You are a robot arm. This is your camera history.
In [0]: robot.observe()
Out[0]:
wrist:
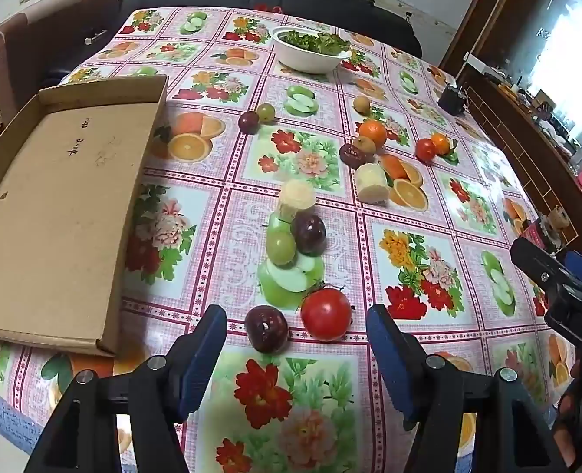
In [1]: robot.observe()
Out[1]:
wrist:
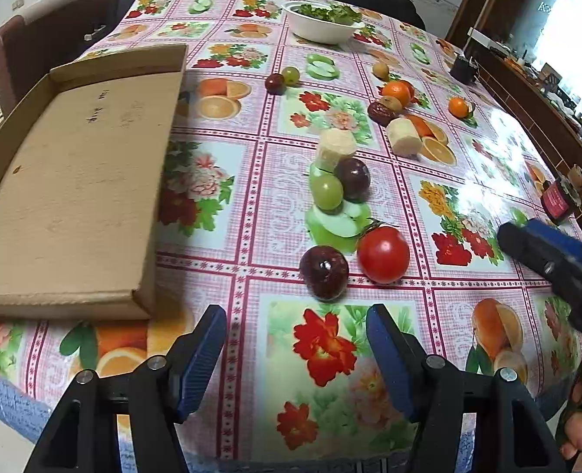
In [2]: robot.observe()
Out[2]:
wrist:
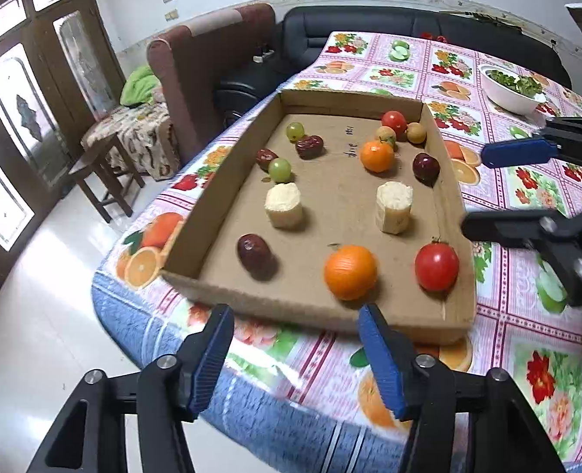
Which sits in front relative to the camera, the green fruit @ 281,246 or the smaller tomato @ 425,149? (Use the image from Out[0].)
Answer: The green fruit.
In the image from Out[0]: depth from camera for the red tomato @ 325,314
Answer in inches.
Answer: About 6.0 inches.
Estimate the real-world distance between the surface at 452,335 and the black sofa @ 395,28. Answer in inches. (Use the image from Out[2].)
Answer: About 63.3 inches.
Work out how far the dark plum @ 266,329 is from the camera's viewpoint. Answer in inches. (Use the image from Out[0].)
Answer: About 5.7 inches.
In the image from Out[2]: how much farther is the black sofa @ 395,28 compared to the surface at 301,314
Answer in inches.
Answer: About 36.4 inches.
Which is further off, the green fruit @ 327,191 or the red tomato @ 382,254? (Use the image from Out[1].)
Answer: The green fruit.
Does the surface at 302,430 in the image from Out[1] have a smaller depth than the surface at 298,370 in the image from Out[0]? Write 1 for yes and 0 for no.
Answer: 1
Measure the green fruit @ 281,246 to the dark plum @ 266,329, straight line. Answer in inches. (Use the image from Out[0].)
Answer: About 2.5 inches.
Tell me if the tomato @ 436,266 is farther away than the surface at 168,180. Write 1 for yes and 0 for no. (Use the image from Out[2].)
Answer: 0
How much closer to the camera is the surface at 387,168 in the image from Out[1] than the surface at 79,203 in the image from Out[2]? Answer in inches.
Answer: 64.6 inches.
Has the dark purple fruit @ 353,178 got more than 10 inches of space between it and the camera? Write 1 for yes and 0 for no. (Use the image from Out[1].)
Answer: 0
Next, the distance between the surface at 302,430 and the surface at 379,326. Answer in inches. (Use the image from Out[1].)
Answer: About 2.7 inches.
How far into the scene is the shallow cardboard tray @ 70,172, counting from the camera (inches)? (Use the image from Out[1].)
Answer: About 5.7 inches.
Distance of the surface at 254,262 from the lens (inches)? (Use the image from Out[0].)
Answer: About 7.6 inches.
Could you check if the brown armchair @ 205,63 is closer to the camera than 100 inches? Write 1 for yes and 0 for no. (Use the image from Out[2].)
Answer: 1
